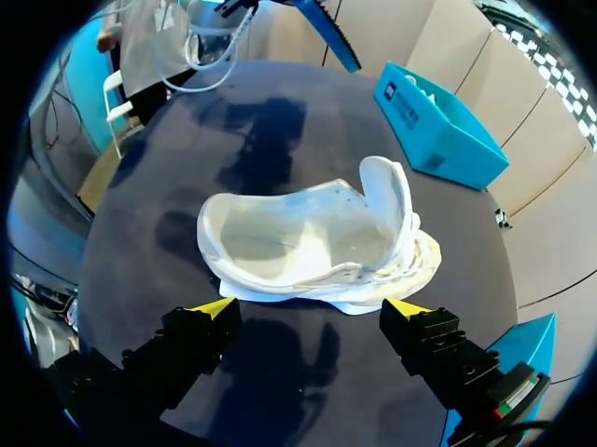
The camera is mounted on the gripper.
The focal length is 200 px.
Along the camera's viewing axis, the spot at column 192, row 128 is thirty-two centimetres out.
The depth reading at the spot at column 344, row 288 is seventeen centimetres.
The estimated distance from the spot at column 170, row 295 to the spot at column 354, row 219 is twenty-four centimetres.
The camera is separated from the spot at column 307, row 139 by thirty-five centimetres.
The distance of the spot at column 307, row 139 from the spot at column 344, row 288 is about twenty-nine centimetres.
